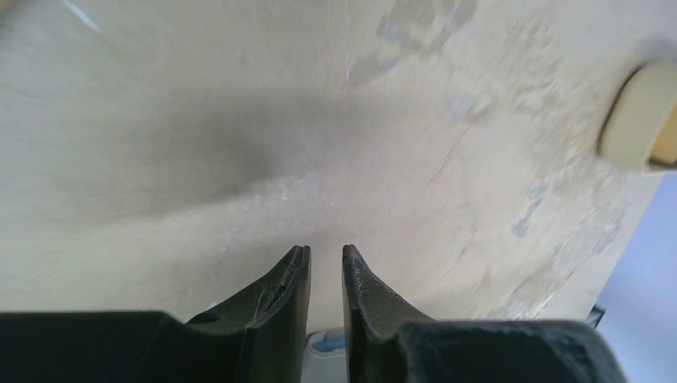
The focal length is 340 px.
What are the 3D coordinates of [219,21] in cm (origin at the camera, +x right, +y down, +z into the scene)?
(-4.8, -6.8, 13.3)

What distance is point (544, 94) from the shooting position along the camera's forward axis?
26.4 cm

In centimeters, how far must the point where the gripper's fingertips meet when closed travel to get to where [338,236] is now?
6.4

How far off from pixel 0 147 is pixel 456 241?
0.274 metres

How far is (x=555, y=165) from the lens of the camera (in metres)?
0.319

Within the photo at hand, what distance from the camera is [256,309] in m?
0.078

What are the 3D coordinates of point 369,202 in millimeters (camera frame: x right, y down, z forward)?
(16, 5, 214)

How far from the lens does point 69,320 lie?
3.2 cm

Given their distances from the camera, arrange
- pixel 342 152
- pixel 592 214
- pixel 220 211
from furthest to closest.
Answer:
pixel 592 214, pixel 342 152, pixel 220 211

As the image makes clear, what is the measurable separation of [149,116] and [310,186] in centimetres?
8.3

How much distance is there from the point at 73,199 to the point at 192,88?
0.063 m

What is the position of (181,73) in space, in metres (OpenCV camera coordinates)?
(-0.063, -0.048, 0.133)

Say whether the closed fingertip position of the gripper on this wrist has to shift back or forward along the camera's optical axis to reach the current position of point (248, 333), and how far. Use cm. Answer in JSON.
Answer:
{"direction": "back", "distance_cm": 9.7}

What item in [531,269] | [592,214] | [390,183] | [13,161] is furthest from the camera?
[592,214]

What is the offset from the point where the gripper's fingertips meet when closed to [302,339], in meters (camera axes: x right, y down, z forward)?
(-0.006, 0.022, -0.036)

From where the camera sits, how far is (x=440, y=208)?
0.254 metres

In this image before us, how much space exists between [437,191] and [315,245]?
9.8cm

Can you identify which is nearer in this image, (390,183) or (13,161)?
(13,161)

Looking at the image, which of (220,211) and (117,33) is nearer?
(117,33)

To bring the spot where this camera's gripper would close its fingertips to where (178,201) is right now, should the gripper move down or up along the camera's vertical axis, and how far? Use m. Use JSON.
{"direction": "up", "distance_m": 0.022}

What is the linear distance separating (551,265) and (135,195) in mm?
447

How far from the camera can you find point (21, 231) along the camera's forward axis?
12.8 cm

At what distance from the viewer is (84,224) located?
137 mm

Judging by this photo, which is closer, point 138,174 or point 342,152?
point 138,174

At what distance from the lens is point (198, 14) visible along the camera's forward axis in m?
0.128

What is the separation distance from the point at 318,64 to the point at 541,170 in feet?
0.807

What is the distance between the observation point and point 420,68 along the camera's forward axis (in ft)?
0.631
